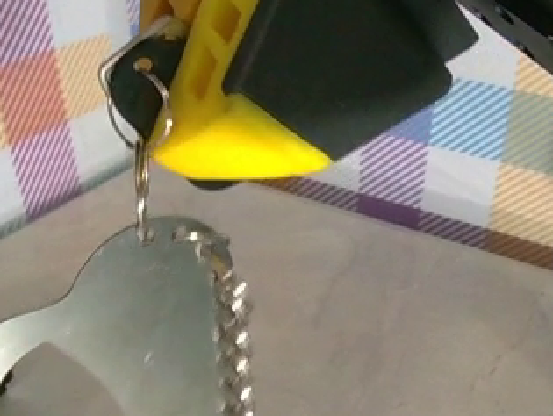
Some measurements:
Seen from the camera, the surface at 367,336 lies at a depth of 63.2 cm.
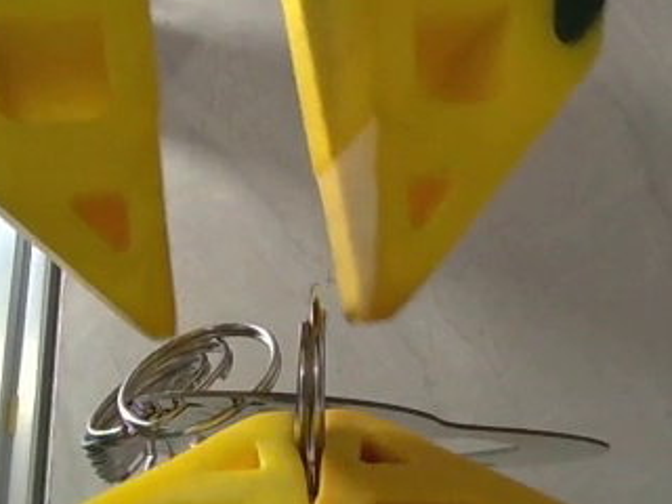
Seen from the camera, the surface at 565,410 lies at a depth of 46.5 cm.
